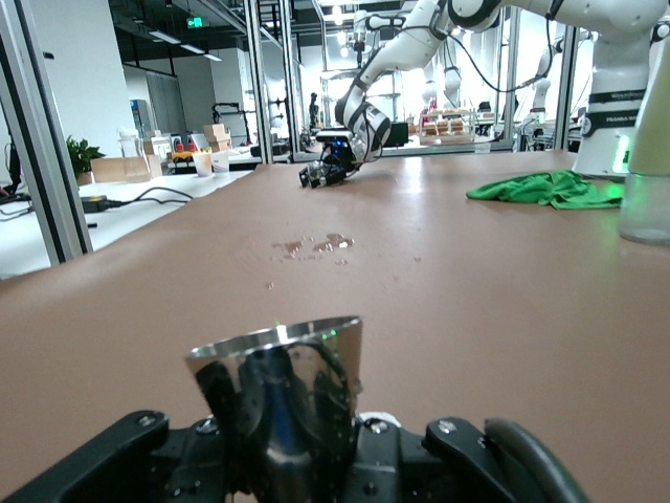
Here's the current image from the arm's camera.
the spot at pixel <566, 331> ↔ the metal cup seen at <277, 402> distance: 31 cm.
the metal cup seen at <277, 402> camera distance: 8 cm.
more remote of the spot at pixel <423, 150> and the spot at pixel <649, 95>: The spot at pixel <423, 150>.
